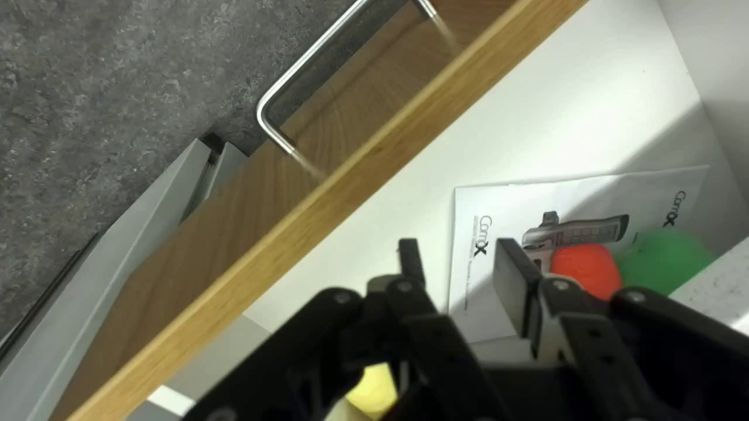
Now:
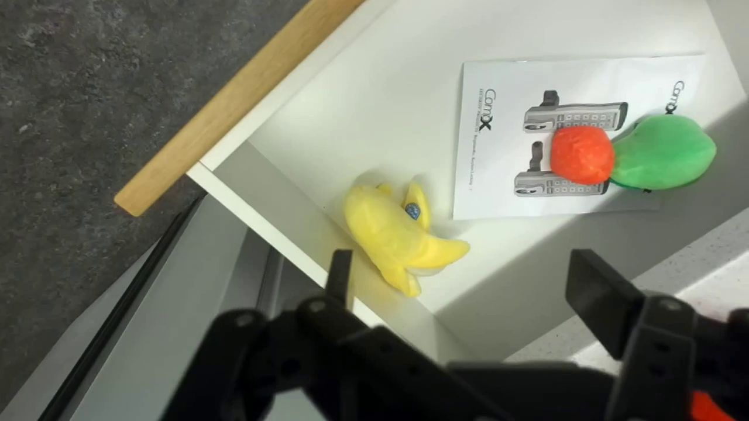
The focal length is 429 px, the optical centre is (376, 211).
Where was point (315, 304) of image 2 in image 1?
on the gripper
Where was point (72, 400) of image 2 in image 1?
out of view
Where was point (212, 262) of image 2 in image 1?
[67, 332]
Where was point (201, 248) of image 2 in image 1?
[71, 306]
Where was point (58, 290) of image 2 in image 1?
out of view
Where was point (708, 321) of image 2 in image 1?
on the gripper
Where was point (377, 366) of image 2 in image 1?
on the gripper
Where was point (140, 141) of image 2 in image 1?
[27, 170]
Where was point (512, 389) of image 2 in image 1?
on the gripper
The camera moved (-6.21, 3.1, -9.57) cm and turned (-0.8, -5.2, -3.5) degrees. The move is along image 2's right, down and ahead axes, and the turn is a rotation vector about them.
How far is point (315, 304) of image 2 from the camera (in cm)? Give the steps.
Same point in image 1: it moves with the camera, so can't triangulate
Depth by eye: about 11.7 cm
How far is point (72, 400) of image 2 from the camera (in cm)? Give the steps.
Same point in image 1: out of view, so can't triangulate
Depth by eye: about 52.9 cm
